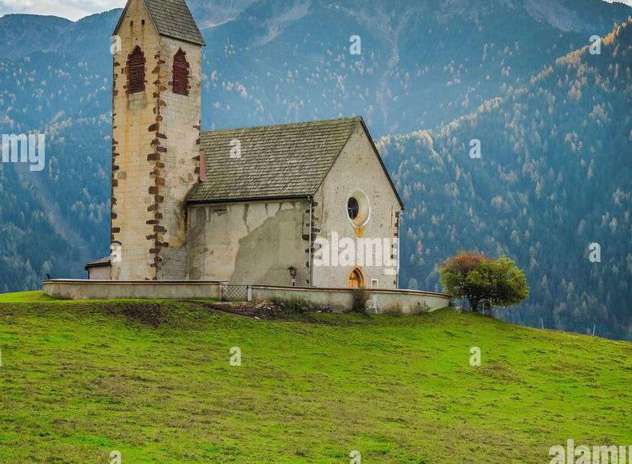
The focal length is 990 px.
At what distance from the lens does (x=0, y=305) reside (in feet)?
137

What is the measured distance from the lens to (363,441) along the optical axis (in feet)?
100

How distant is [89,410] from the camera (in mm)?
29349

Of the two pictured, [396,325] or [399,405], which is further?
[396,325]

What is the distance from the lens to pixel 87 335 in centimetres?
3919

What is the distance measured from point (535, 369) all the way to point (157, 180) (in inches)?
912

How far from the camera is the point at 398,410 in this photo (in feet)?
115

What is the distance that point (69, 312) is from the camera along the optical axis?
138 feet

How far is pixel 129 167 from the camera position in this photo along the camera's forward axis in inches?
2219

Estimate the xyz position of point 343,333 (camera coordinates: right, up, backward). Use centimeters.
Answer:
(128, -466, -4554)

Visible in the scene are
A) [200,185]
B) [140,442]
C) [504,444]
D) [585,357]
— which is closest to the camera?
[140,442]

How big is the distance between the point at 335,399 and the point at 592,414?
33.6ft

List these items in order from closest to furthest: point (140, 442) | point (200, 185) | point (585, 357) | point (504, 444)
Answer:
point (140, 442) → point (504, 444) → point (585, 357) → point (200, 185)

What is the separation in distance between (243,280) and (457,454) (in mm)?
24537

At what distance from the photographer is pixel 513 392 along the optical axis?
40.0 metres

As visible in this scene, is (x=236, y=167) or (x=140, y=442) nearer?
(x=140, y=442)

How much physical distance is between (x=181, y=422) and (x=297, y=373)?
926cm

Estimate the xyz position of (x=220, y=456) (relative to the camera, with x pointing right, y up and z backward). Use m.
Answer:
(-2.61, -6.11, -26.92)

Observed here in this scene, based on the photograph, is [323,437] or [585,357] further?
[585,357]

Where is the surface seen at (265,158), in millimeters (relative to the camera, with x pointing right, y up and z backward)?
(-2800, 4089, -56092)

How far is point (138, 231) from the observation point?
2188 inches

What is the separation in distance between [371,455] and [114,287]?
21996 mm

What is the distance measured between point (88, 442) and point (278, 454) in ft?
17.3
